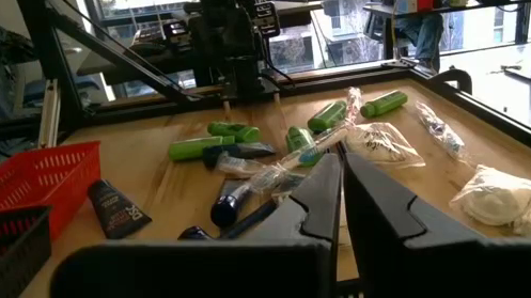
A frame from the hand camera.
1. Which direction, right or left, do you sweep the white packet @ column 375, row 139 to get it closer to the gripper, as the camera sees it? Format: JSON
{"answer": "left"}
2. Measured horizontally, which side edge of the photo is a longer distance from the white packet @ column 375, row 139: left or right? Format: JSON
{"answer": "left"}
